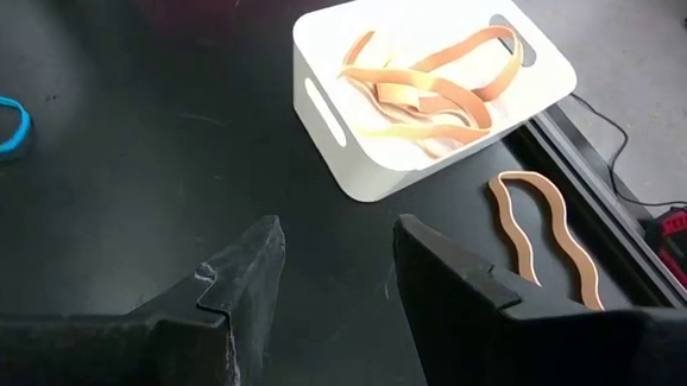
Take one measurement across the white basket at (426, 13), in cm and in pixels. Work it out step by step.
Actual span ~ 20.6 cm
Opposite edges: (305, 125), (525, 17)
Span in pixels = sqrt((525 - 305)**2 + (125 - 17)**2) = 245 px
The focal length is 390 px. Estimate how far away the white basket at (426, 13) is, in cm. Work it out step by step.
Distance from the camera = focal length * actual span / span in pixels = 390 * 20.6 / 245 = 32.8 cm
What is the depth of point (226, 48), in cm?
36.2
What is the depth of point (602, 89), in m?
1.643
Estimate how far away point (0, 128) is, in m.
0.296
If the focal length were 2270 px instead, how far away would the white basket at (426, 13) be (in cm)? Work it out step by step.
Distance from the camera = focal length * actual span / span in pixels = 2270 * 20.6 / 245 = 190.9 cm
